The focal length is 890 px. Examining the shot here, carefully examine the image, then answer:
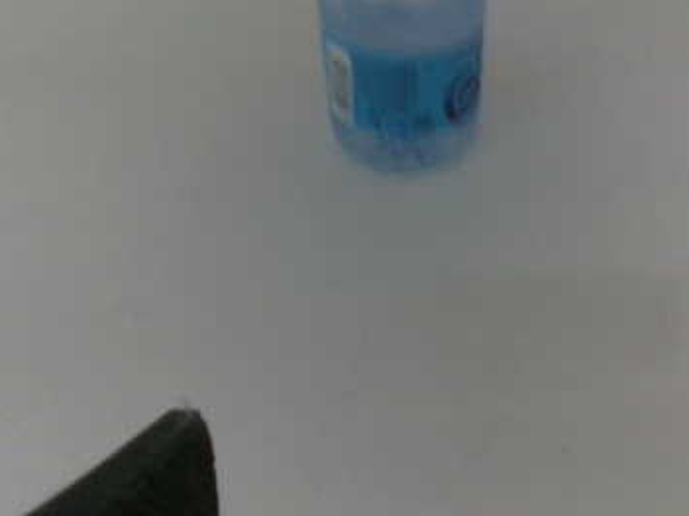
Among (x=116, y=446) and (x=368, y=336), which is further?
(x=368, y=336)

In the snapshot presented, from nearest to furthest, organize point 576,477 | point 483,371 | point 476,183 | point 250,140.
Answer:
1. point 576,477
2. point 483,371
3. point 476,183
4. point 250,140

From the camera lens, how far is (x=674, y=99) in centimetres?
40.7

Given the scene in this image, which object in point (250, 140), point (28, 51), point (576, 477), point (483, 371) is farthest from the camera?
point (28, 51)

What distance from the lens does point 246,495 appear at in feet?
0.901

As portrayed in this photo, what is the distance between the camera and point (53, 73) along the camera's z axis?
1.481 feet

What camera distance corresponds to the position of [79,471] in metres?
0.286

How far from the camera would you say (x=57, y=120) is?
42.2 centimetres

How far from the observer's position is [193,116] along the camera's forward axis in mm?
418

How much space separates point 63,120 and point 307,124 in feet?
0.364

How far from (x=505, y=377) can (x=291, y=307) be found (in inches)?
3.25

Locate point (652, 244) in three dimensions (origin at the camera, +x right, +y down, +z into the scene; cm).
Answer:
(12.1, -0.5, 33.9)

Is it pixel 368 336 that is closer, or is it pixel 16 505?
pixel 16 505

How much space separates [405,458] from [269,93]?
0.213 m

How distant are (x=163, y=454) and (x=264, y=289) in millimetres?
232

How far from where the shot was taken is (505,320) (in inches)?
12.48

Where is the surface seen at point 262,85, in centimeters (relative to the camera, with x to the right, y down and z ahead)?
(-4.0, -8.3, 43.4)

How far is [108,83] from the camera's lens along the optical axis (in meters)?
0.443

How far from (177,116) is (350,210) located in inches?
4.18

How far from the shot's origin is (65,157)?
1.318ft

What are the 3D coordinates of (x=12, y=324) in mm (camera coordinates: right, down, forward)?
(-117, 24, 333)

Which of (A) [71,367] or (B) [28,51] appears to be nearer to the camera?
(A) [71,367]

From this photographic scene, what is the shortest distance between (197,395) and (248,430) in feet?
0.077
